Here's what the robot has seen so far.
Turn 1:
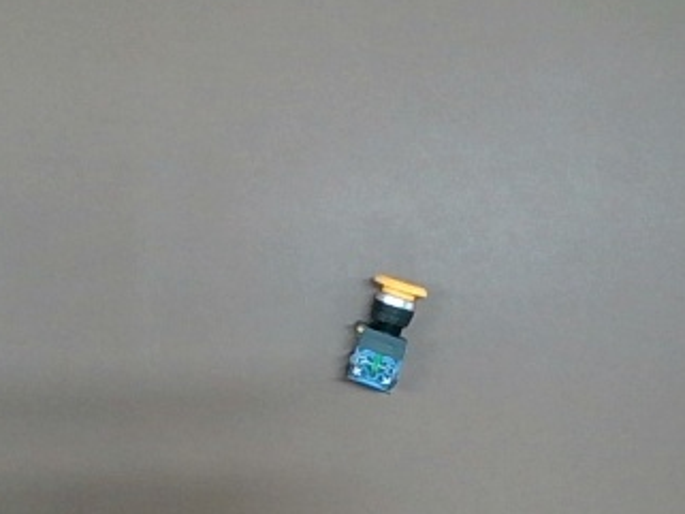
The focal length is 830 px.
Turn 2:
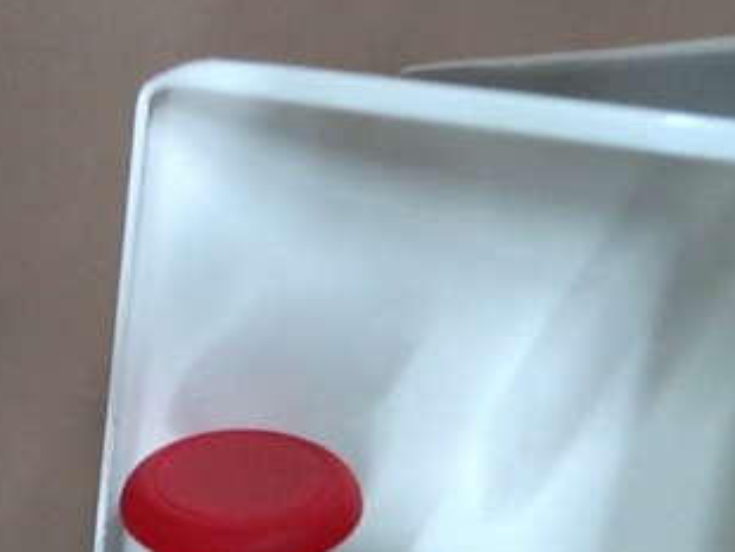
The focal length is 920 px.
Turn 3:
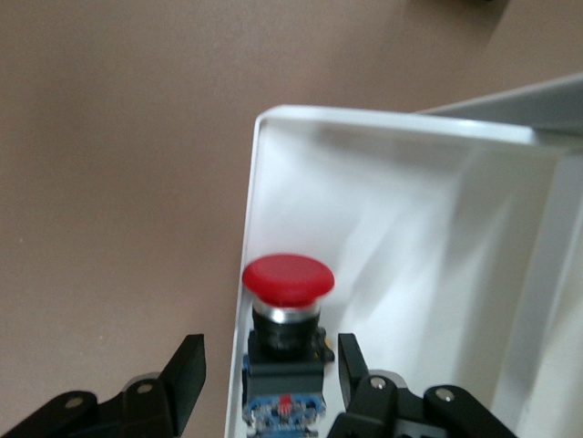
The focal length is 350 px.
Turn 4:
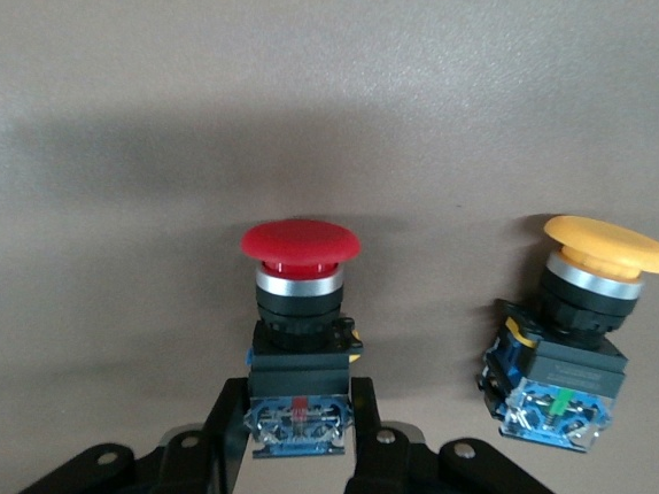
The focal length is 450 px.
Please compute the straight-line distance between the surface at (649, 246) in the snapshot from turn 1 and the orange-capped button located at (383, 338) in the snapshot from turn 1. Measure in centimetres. approximately 20.8 cm
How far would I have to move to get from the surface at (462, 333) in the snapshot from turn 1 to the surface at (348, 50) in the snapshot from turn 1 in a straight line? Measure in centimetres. approximately 22.1 cm
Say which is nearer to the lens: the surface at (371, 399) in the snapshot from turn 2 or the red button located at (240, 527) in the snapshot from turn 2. the red button located at (240, 527) in the snapshot from turn 2
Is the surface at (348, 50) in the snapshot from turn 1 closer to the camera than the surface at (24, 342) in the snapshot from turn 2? no
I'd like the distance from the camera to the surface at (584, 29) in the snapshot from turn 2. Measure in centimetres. approximately 32.0 cm
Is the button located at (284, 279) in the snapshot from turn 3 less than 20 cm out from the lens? yes
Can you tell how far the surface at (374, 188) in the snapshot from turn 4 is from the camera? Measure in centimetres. approximately 15.9 cm
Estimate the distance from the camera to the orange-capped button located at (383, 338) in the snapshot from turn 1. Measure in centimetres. approximately 57.3 cm
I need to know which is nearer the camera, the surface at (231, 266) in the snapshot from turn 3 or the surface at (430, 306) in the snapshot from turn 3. the surface at (430, 306) in the snapshot from turn 3
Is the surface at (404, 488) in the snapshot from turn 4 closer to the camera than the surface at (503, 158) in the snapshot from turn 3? yes
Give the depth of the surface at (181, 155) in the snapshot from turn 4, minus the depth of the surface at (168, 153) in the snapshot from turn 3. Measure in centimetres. -14.0 cm
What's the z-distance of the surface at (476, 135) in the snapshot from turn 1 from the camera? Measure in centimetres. approximately 60.7 cm
